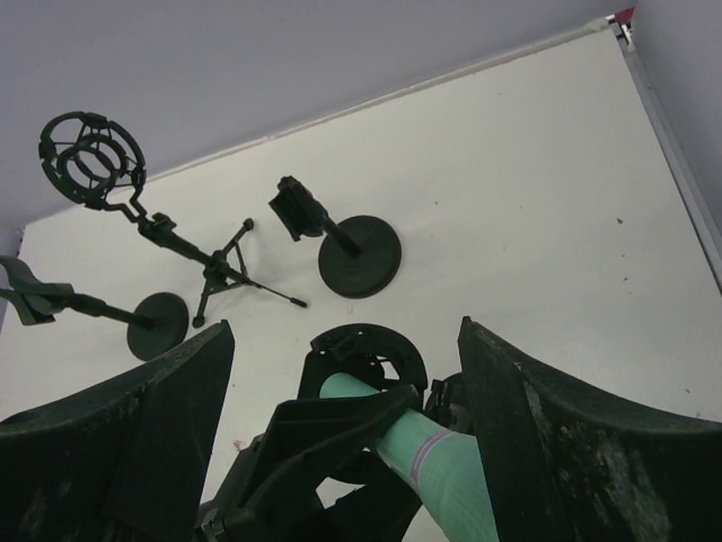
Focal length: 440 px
Which object lies further away from the lens, point (64, 379) or point (697, 67)?
point (64, 379)
whats closer to the camera point (572, 393) or point (605, 269)
point (572, 393)
How far from the camera would you say point (545, 124) is? Report lengths in centimetres. Just the number.
56.8
